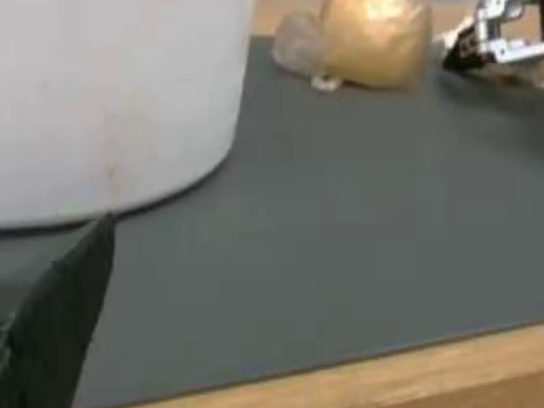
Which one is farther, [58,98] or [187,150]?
[187,150]

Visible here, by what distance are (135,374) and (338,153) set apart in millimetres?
170

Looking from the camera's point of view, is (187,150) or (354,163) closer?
(187,150)

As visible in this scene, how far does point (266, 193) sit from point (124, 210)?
0.065 metres

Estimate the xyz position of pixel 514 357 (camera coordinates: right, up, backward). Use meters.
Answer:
(0.079, -0.037, -0.189)

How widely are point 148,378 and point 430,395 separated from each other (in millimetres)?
82

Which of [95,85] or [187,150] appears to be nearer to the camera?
[95,85]

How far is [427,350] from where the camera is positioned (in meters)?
0.188

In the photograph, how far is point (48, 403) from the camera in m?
0.101

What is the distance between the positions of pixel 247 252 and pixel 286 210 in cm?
3.7

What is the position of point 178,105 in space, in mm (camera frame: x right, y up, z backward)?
(-35, 28, -234)

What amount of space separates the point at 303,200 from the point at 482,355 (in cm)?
10.0

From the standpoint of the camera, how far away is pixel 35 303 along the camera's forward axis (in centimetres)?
9.6

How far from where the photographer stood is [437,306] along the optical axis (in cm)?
20.4

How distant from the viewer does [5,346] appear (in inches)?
3.46

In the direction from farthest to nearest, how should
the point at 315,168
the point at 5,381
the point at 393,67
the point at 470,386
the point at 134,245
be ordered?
1. the point at 393,67
2. the point at 315,168
3. the point at 134,245
4. the point at 470,386
5. the point at 5,381

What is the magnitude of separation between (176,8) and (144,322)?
84mm

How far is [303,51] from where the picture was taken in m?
0.425

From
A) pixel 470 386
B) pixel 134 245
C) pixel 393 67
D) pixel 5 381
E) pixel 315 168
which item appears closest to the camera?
pixel 5 381

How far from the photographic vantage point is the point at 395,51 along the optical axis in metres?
0.410

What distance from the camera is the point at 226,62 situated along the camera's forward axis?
0.251 meters

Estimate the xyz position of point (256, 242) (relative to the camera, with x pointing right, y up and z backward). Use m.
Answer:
(-0.006, -0.011, -0.230)

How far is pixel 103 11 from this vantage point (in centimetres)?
19.7
